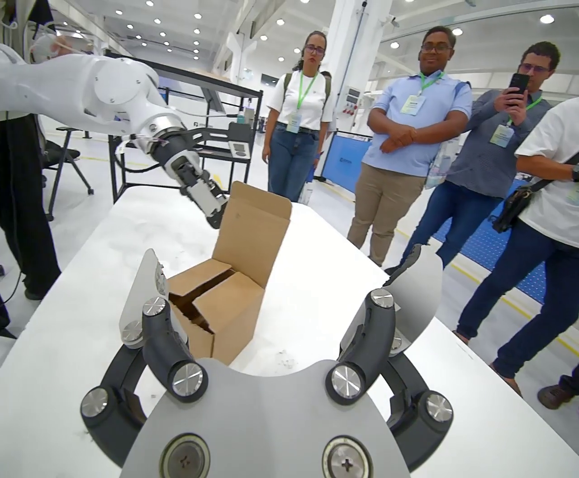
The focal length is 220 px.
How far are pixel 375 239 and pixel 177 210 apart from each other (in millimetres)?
1224

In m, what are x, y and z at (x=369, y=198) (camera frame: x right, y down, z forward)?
(0.561, -0.216, 1.295)

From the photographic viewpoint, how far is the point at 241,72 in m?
5.109

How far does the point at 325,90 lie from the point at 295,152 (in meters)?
0.486

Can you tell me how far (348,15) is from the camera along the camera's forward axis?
2.609 meters

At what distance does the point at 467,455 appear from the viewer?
0.621 feet

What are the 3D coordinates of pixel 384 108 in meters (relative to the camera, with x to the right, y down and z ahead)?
(0.655, -0.759, 1.261)

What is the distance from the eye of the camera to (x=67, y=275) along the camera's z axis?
0.961ft

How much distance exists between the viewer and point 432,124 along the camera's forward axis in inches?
43.89

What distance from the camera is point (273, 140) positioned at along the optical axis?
1.648 m

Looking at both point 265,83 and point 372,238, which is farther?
point 265,83

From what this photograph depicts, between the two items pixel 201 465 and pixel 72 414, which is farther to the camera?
pixel 72 414

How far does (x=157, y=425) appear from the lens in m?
0.049

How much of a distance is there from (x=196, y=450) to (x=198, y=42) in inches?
290.21

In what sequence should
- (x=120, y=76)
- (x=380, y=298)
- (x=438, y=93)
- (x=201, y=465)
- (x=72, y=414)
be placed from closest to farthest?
(x=201, y=465), (x=380, y=298), (x=72, y=414), (x=120, y=76), (x=438, y=93)

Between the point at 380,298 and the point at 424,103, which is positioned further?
the point at 424,103

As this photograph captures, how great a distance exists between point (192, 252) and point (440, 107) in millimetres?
1450

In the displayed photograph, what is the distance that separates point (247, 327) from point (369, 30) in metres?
3.994

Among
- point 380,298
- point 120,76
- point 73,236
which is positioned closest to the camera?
point 380,298

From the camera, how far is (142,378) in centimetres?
20.3

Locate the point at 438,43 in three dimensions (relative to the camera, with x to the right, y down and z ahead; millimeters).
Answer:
(921, -1073, 1095)

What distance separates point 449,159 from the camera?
1146 millimetres

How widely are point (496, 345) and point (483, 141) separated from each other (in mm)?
1352
